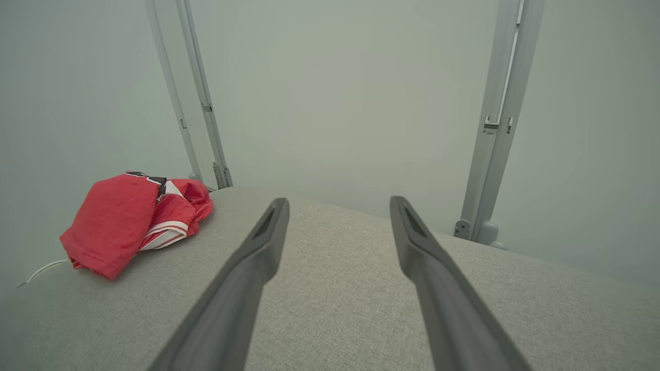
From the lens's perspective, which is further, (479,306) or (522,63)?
(522,63)

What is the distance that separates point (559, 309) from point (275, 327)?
0.306 meters

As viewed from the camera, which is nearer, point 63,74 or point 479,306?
point 479,306

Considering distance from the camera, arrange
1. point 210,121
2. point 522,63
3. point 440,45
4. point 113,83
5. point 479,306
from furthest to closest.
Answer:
1. point 210,121
2. point 113,83
3. point 440,45
4. point 522,63
5. point 479,306

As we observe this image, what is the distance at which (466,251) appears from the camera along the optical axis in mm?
372

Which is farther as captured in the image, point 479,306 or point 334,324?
point 334,324

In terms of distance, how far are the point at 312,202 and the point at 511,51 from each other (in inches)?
19.40

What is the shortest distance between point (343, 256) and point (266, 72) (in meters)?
0.696

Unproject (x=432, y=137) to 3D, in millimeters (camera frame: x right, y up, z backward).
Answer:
(251, 116, -621)

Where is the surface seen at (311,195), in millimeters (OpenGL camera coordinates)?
(-66, -37, -918)

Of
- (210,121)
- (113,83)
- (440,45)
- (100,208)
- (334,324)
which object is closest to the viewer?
(334,324)

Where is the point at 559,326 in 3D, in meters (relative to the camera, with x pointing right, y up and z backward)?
(0.231, -0.143, -0.247)

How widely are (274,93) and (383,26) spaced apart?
40.3 cm

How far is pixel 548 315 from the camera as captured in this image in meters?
0.260

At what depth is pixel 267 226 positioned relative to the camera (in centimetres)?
9.3

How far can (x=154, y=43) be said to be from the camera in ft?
2.755

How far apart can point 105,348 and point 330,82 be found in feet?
2.273

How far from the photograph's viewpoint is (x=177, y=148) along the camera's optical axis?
38.37 inches

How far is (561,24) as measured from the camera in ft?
1.424

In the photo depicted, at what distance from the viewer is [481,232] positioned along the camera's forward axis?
2.116ft

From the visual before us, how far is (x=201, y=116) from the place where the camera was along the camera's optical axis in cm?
103.7

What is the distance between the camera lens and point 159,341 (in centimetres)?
26.2

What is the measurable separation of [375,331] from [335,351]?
44 mm
